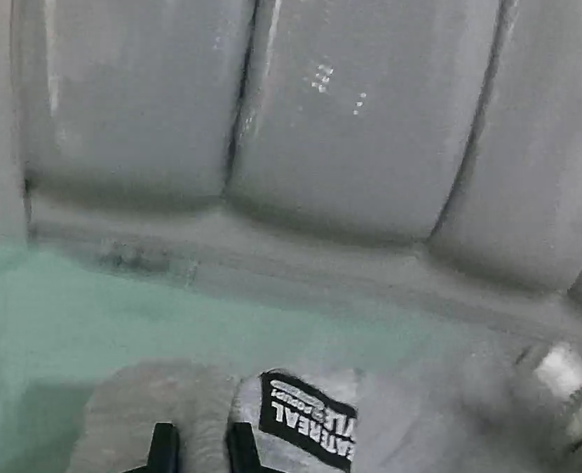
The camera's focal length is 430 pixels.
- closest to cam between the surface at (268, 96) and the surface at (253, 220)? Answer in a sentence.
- Between the surface at (268, 96) and the surface at (253, 220), the one more in the foreground is the surface at (268, 96).
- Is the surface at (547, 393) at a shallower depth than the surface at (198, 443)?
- No.
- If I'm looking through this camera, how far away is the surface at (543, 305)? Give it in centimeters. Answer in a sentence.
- The range from the camera to the surface at (543, 305) is 36.0cm.
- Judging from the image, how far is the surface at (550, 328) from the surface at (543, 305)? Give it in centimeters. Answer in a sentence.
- The 3D distance between the surface at (550, 328) and the surface at (543, 305) comes to 3.6cm.
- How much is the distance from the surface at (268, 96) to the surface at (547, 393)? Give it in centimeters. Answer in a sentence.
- Going straight from the surface at (268, 96) to the surface at (547, 393) covers 32.9cm.
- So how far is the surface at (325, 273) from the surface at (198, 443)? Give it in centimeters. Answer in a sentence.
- distance from the surface at (325, 273) to the surface at (198, 443) is roughly 25.0cm
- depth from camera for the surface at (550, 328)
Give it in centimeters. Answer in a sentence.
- Seen from the camera, the surface at (550, 328) lies at a depth of 37.4cm.
